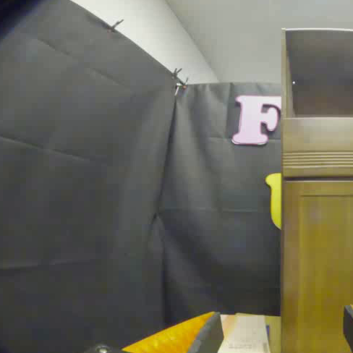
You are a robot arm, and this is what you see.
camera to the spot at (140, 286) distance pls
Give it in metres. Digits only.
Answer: 0.868
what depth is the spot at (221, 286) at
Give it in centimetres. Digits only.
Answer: 95.2
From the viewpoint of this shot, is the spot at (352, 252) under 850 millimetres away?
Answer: Yes
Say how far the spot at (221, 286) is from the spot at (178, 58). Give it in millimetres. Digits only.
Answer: 2015
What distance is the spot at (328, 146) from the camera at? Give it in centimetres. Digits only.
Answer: 41.8
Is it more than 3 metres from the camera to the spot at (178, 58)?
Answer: No
